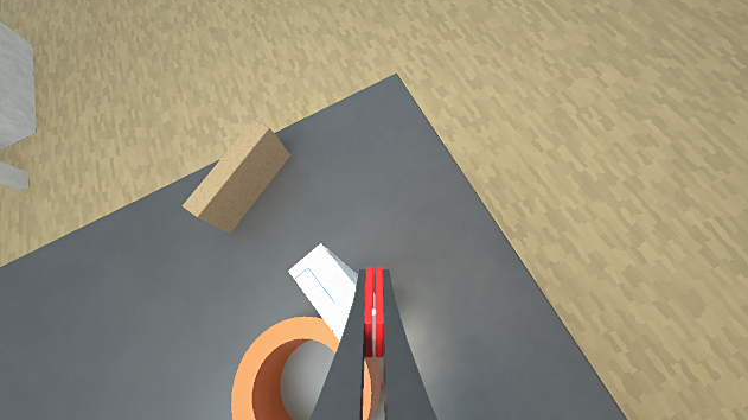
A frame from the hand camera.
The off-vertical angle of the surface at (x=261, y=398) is 0°.
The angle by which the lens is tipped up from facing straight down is 24°.
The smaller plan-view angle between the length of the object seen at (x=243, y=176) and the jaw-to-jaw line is 57°.
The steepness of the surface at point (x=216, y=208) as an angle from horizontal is 90°.
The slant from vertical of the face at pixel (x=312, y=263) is 90°.
